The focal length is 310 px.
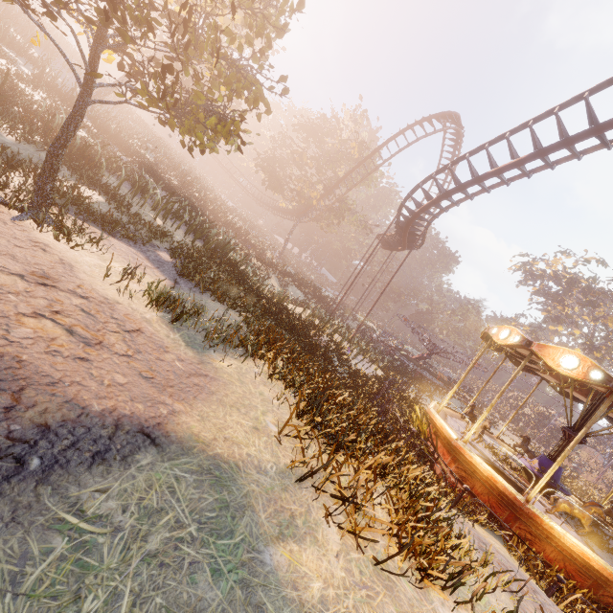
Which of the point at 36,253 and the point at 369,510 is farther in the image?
the point at 36,253

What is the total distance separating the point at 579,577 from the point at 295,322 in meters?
11.4

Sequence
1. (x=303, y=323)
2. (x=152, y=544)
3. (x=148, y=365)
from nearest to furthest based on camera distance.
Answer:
1. (x=152, y=544)
2. (x=148, y=365)
3. (x=303, y=323)

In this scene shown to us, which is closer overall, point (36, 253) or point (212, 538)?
point (212, 538)

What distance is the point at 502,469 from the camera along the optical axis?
942 cm

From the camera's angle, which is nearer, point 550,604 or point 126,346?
point 126,346

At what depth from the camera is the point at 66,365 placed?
299 cm

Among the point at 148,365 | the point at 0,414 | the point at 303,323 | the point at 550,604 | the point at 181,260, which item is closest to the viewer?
the point at 0,414

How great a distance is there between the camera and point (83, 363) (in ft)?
10.3

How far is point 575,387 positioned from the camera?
11641mm

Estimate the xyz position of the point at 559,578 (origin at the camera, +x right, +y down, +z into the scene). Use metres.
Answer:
(4.81, 5.16, 5.82)

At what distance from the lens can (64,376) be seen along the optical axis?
9.35 ft

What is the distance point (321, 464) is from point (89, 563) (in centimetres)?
275

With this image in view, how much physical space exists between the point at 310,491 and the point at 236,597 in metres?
1.47

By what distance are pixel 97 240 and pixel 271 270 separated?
70.6 feet

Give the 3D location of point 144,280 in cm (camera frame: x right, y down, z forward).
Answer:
(-333, -54, 628)

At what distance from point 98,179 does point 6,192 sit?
14.7ft

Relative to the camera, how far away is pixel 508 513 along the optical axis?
784cm

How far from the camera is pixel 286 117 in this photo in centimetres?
6294

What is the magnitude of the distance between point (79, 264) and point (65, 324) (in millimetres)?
2137

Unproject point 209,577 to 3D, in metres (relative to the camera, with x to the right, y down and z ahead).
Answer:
(-0.65, 1.81, 2.04)

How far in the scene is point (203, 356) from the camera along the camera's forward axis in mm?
4789

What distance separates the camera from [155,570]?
1.91 meters
